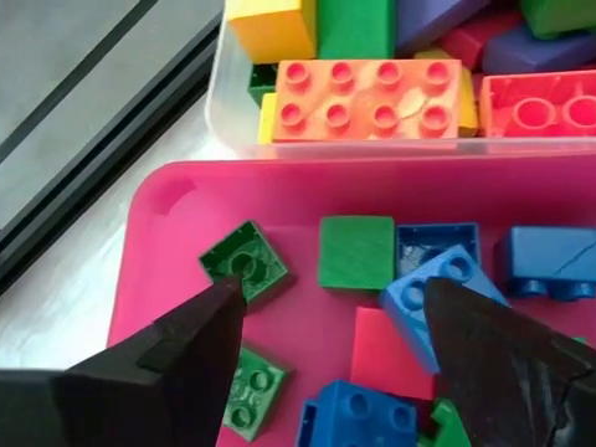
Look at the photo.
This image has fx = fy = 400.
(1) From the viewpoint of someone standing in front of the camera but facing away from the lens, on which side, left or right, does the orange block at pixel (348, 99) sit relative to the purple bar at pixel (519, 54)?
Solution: left
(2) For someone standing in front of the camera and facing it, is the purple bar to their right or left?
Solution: left
